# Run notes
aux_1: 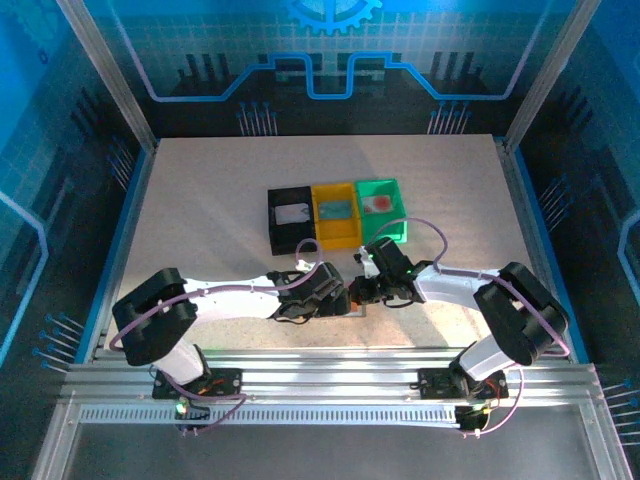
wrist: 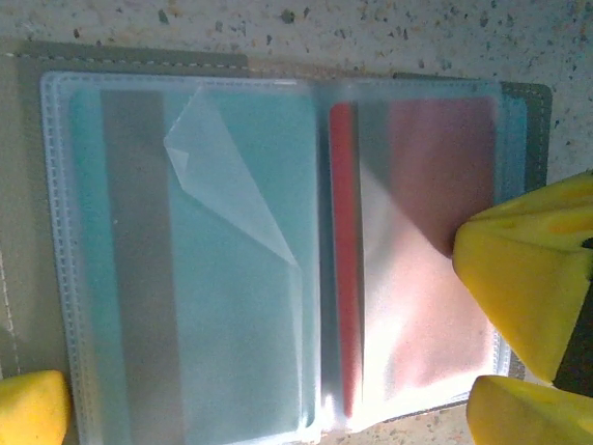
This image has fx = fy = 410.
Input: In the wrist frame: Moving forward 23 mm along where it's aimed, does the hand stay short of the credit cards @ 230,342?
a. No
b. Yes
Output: a. No
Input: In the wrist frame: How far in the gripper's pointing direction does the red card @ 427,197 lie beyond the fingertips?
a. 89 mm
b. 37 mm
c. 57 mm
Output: b. 37 mm
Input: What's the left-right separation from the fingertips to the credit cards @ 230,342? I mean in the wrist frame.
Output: 9 mm left
